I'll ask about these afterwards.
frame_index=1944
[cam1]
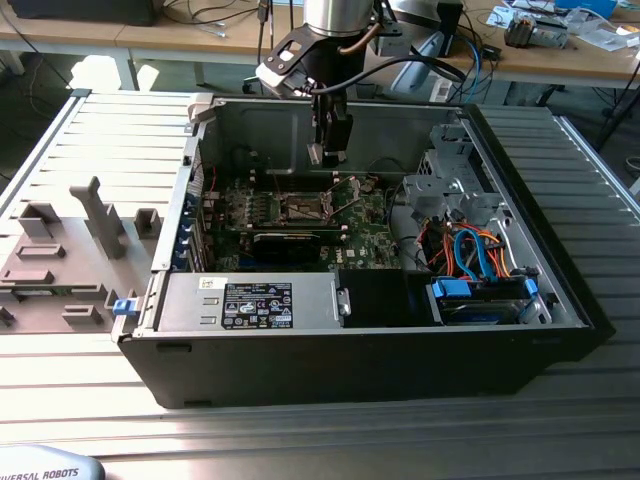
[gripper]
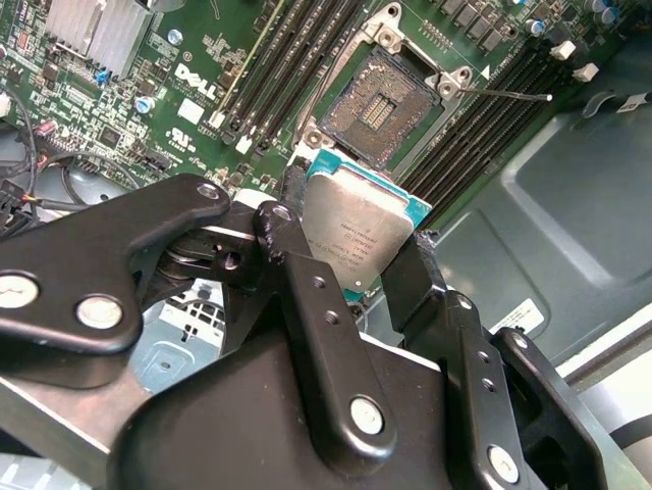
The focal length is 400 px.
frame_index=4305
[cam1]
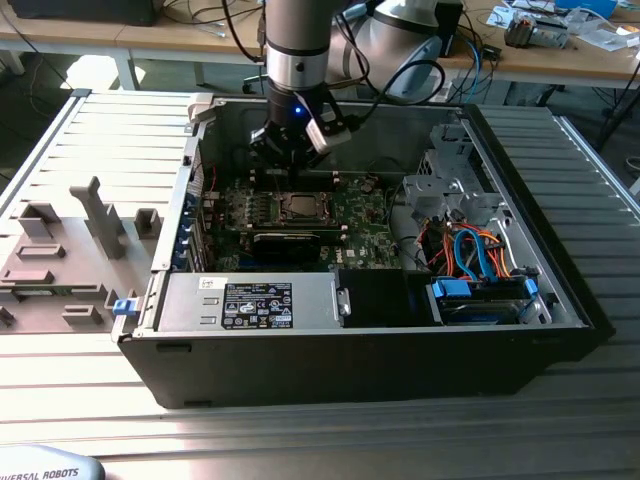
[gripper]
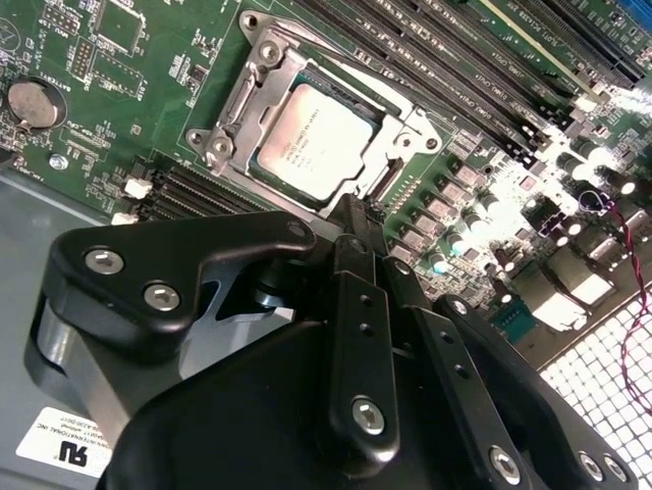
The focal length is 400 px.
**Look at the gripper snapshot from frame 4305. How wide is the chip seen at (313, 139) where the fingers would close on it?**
43 mm

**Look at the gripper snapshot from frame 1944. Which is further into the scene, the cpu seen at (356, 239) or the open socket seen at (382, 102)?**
the open socket

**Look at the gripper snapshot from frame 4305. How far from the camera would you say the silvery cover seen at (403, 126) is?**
178 mm

